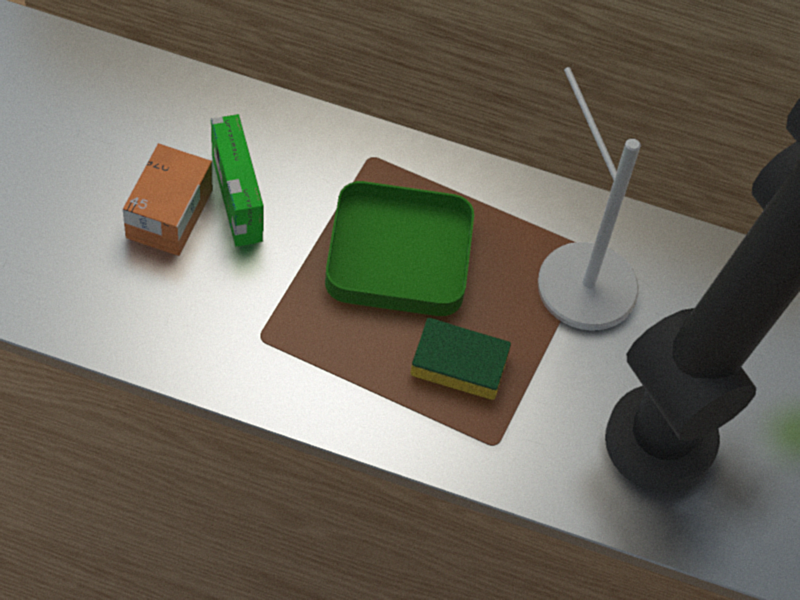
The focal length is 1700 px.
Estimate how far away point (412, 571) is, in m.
2.744
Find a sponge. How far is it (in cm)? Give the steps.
Pixel: (460, 358)
Edge pixels: (418, 345), (502, 371)
Size in the image = sqrt((502 - 418)^2 + (371 - 345)^2) = 88 px
Real size ≈ 11.3 cm
Depth = focal length * real size / size in the image = 1700 * 11.3 / 88 = 218.3 cm
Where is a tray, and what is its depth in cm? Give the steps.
Pixel: (400, 248)
Edge pixels: (331, 238), (468, 258)
Size in the image = sqrt((468 - 331)^2 + (258 - 238)^2) = 138 px
Real size ≈ 18.8 cm
Depth = focal length * real size / size in the image = 1700 * 18.8 / 138 = 231.6 cm
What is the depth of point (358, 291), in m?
2.223
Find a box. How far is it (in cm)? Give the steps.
Pixel: (168, 199)
Edge pixels: (145, 244), (190, 154)
Size in the image = sqrt((190 - 145)^2 + (244 - 154)^2) = 101 px
Real size ≈ 13.3 cm
Depth = focal length * real size / size in the image = 1700 * 13.3 / 101 = 223.9 cm
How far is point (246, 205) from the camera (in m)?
2.220
